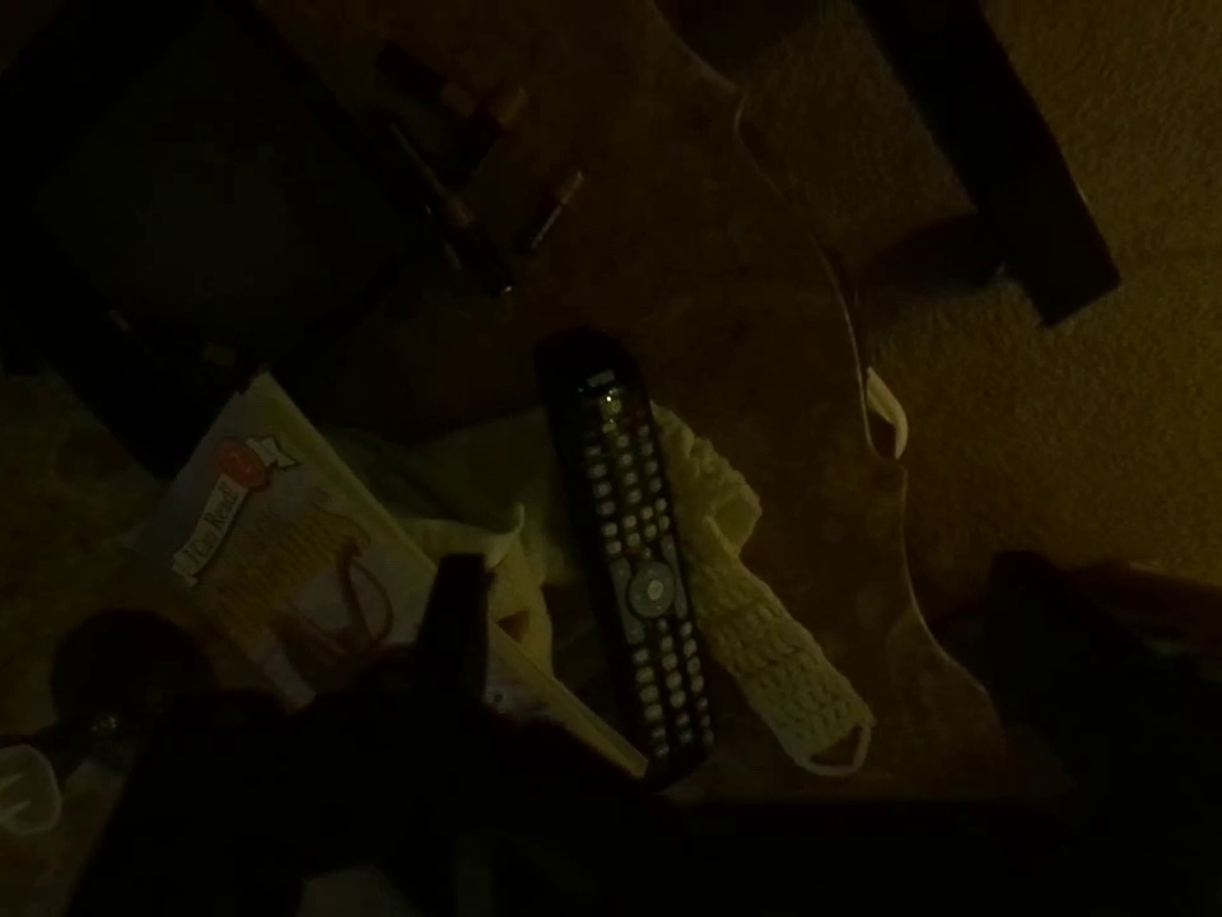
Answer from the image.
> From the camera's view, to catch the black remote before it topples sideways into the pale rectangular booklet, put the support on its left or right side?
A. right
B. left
B. left
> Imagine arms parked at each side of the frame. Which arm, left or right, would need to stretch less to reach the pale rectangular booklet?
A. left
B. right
A. left
